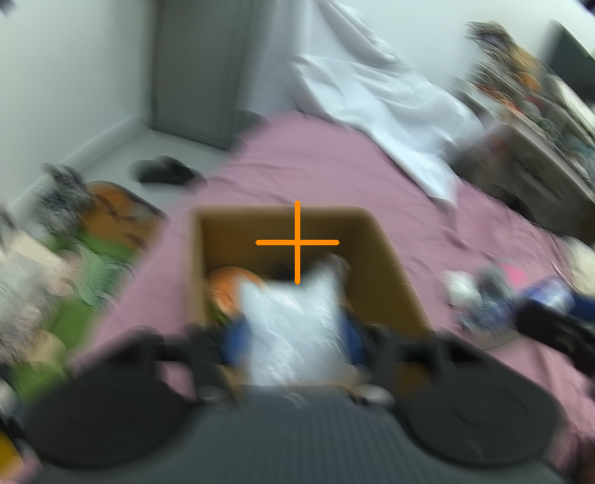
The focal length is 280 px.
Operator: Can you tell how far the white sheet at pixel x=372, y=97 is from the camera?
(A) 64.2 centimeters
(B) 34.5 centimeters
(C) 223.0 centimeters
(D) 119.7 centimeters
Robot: A
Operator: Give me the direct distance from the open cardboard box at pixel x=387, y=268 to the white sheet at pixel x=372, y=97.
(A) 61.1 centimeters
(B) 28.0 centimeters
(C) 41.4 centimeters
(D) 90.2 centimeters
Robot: A
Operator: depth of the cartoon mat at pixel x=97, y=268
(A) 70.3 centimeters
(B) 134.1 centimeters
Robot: A
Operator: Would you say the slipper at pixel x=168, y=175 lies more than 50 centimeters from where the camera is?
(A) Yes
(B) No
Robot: A
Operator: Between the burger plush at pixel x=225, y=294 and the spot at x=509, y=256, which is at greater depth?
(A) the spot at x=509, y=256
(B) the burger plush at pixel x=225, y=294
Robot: A
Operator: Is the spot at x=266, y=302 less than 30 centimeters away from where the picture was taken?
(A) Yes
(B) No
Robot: A
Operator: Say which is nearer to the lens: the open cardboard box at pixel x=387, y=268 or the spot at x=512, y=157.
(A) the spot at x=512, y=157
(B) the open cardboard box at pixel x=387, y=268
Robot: B
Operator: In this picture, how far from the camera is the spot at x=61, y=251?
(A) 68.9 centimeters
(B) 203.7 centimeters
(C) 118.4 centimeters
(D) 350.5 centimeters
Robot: A
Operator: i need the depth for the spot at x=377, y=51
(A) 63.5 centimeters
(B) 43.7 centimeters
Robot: A
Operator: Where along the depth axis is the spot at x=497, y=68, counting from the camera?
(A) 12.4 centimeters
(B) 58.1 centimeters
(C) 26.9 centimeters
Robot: B
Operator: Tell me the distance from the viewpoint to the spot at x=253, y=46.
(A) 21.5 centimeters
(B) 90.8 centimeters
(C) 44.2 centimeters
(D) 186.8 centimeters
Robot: B
